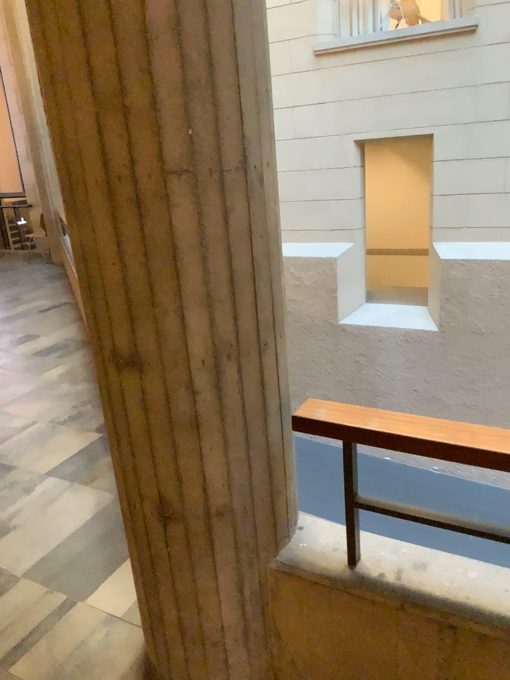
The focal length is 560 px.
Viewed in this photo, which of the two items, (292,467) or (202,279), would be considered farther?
(292,467)

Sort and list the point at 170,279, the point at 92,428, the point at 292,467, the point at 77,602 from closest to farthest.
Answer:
the point at 170,279
the point at 292,467
the point at 77,602
the point at 92,428

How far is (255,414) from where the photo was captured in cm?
144

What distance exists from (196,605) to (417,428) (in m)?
0.81

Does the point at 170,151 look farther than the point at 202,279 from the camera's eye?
No

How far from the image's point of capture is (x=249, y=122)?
125 centimetres

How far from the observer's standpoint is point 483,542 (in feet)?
4.97

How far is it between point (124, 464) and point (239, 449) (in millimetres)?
316

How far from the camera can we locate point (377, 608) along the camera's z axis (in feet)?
4.79

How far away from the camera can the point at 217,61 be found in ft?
3.83

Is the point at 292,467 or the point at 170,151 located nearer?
the point at 170,151

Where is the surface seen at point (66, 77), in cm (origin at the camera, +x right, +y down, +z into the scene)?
(-39, -54, 119)

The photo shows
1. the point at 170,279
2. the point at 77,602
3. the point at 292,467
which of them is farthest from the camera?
the point at 77,602

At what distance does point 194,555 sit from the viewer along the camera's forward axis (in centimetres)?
152

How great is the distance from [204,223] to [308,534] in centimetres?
97

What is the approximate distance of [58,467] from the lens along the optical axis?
307 centimetres

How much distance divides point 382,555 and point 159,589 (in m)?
0.63

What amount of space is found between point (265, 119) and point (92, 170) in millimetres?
401

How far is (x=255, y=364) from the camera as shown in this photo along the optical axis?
1408 millimetres

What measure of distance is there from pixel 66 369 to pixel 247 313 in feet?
11.2

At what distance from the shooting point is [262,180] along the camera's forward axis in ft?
4.26

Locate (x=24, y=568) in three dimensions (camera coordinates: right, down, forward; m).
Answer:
(-0.94, 0.97, 2.31)

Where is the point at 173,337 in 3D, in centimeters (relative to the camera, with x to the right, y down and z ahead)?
(-19, 1, 131)
